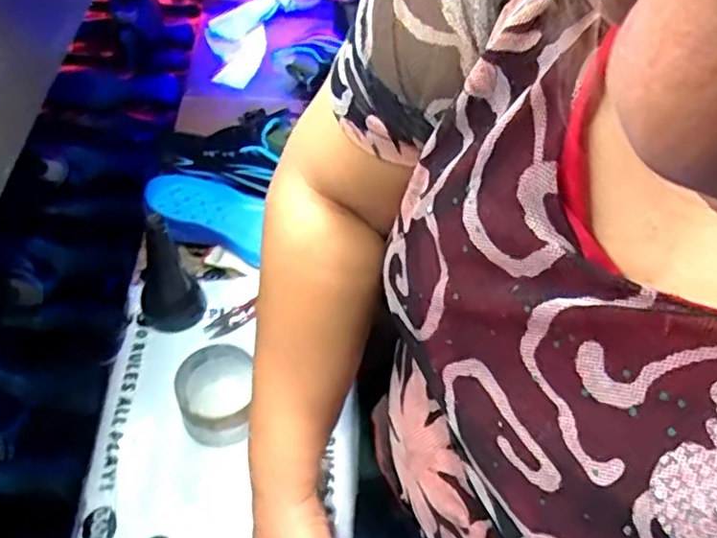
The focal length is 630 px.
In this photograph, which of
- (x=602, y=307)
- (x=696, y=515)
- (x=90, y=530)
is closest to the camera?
(x=696, y=515)

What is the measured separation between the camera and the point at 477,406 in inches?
10.83

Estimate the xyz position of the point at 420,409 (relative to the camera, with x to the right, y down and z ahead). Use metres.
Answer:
(0.041, 0.093, 0.416)

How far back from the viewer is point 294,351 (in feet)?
1.336

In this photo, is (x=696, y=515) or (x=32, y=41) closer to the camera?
(x=696, y=515)

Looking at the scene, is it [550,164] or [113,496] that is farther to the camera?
[113,496]

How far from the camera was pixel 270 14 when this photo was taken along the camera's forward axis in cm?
118.7

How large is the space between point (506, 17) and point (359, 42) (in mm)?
93

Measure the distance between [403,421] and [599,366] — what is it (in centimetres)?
23.3

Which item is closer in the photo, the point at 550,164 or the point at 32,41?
the point at 550,164

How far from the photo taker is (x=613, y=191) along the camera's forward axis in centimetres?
23.1

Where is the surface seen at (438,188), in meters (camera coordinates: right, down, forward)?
(0.036, -0.037, 0.285)

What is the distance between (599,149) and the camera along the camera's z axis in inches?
9.01

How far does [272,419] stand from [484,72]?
260 millimetres

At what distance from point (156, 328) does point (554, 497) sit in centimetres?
55.0

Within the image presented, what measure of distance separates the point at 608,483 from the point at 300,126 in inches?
10.98

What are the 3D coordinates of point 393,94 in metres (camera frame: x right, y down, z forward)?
(0.017, -0.085, 0.308)

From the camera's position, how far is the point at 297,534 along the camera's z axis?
0.419 metres

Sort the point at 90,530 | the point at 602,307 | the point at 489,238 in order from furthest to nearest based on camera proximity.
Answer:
1. the point at 90,530
2. the point at 489,238
3. the point at 602,307

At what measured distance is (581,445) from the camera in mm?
232

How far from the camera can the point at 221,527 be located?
22.46 inches

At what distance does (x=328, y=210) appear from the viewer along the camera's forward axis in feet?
1.315

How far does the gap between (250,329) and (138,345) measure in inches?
4.77
